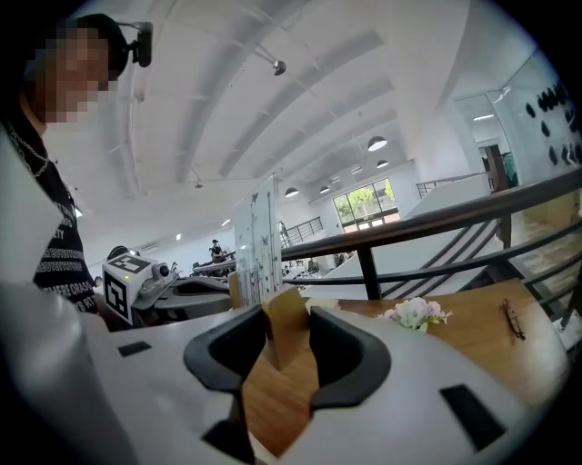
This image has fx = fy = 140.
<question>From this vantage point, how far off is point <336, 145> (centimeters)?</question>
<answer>around 439.2 cm</answer>
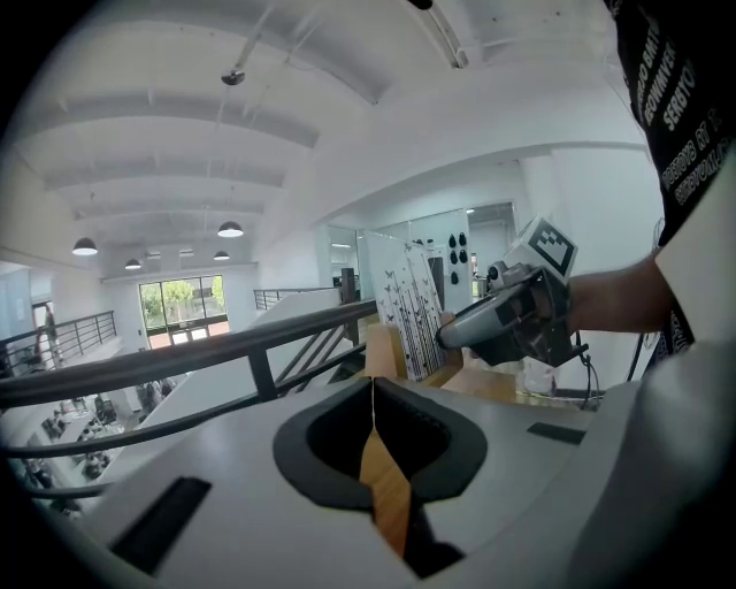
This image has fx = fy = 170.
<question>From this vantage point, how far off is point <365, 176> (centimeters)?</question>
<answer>around 201.1 cm</answer>
